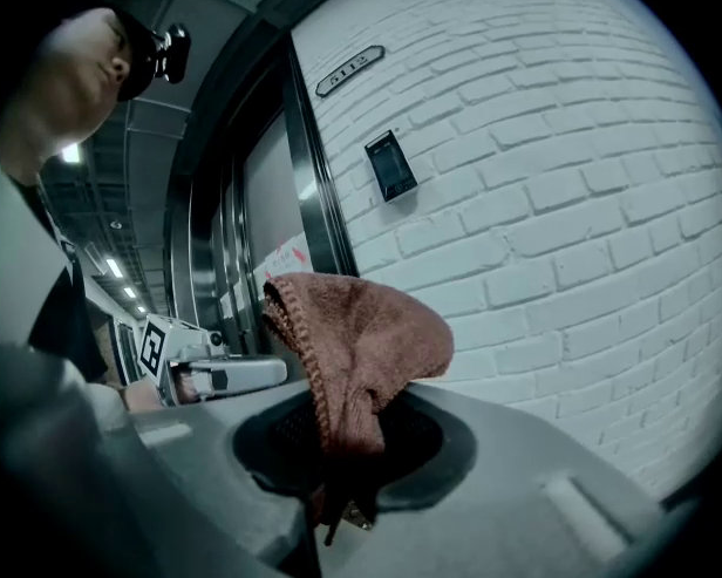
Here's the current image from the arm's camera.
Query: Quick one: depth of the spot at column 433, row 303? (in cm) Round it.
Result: 32 centimetres
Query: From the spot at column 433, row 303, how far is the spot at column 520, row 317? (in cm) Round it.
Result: 16 centimetres
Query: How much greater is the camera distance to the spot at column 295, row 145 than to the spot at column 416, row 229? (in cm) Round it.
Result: 10 centimetres
